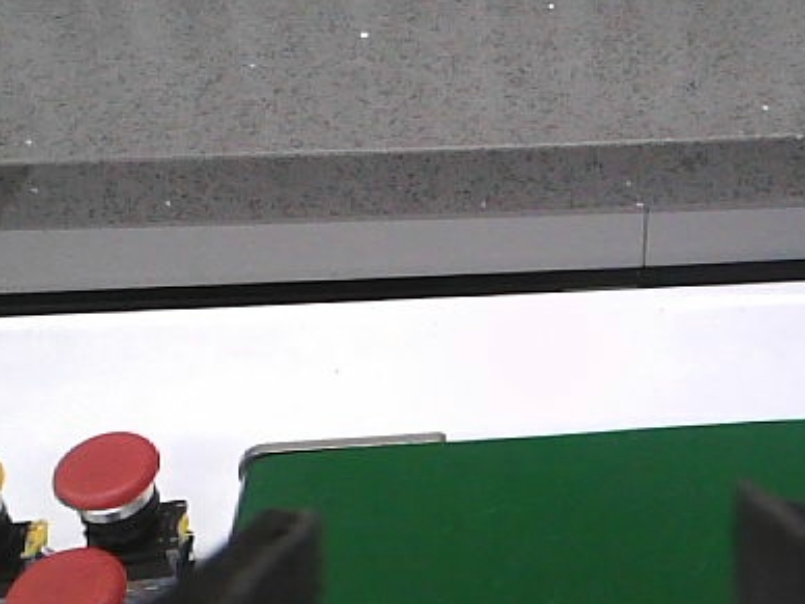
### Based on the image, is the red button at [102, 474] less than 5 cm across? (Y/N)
Y.

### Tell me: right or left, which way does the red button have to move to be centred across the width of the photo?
Right.

